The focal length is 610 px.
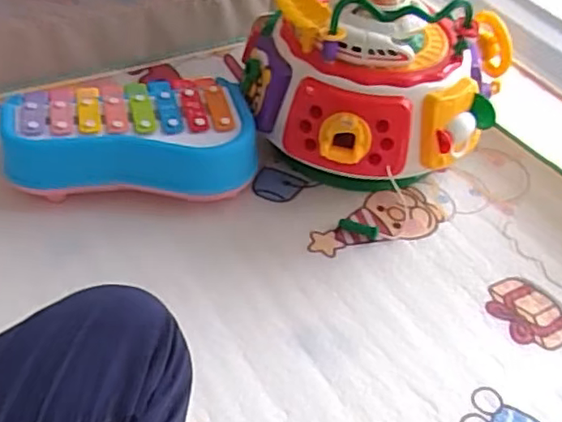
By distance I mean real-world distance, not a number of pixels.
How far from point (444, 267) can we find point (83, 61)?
0.648 m

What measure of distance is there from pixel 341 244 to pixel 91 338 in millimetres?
411

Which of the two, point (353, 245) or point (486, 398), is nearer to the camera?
point (486, 398)

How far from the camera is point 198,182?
2.527 ft

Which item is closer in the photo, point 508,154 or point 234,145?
point 234,145

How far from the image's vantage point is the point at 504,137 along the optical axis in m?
0.944

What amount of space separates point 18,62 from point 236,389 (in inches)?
25.42

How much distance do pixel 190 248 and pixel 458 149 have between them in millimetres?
372

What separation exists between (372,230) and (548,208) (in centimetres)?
26.1

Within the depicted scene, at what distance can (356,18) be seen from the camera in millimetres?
789

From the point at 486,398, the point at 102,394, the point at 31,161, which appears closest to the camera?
the point at 102,394

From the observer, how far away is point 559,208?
2.795 feet

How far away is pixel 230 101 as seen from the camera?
826 mm

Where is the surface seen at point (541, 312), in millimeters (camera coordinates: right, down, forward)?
(315, 123, 731)

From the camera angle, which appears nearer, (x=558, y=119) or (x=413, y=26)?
(x=413, y=26)

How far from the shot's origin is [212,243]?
76.3cm

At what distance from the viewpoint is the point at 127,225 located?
30.30 inches

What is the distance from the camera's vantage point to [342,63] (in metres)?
0.772

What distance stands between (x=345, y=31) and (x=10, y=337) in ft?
1.674

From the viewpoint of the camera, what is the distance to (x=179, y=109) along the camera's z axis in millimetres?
806

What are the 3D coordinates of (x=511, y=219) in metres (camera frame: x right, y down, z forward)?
(0.320, 0.012, 0.845)

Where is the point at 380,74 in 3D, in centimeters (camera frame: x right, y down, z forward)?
(12.6, -17.3, 77.7)

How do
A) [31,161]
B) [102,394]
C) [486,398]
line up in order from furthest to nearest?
[31,161]
[486,398]
[102,394]
